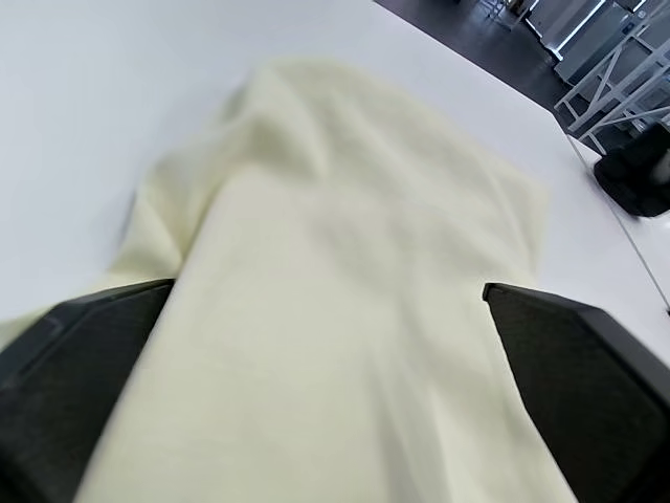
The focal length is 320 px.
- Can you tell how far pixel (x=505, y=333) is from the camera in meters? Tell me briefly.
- Estimated at 0.090 metres.
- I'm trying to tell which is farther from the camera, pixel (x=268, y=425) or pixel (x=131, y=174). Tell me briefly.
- Pixel (x=131, y=174), by depth.
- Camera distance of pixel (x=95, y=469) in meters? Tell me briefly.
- Approximately 0.068 metres.
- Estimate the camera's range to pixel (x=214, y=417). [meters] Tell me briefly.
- About 0.082 metres.
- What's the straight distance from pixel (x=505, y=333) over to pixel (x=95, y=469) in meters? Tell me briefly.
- They're about 0.105 metres apart.
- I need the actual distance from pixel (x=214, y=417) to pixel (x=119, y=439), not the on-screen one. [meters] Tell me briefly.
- That's roughly 0.020 metres.
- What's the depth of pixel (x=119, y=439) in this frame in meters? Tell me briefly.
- The depth is 0.072 metres.
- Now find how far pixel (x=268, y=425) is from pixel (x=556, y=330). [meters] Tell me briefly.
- Roughly 0.075 metres.
